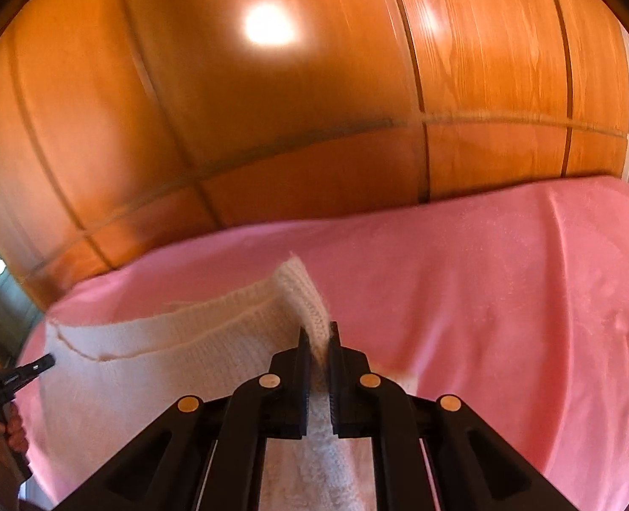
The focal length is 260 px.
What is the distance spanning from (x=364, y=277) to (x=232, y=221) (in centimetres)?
26.5

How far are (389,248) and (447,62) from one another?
0.296 metres

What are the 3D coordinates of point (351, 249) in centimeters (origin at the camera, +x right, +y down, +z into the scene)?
(4.8, -0.7, 33.5)

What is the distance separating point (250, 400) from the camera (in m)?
0.064

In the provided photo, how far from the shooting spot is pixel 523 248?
254 millimetres

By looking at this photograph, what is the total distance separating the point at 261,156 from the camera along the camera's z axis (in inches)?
14.72

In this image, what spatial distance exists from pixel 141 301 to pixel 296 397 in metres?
0.420

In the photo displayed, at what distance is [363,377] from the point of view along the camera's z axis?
76 millimetres

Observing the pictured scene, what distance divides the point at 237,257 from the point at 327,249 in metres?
0.143

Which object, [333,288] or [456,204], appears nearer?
[333,288]

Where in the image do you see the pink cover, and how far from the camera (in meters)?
[506,301], 0.214 meters

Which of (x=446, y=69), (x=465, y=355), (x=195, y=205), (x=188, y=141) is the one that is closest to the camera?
(x=465, y=355)

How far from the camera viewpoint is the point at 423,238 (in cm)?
31.6

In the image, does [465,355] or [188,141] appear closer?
[465,355]

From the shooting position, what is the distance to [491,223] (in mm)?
302

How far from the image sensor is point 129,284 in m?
0.414

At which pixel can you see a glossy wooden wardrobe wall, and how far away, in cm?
(294, 131), 35.1 cm

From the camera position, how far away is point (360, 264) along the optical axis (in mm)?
311

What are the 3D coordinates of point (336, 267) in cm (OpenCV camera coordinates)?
(2.6, 1.5, 31.8)

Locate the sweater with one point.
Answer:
(180, 343)
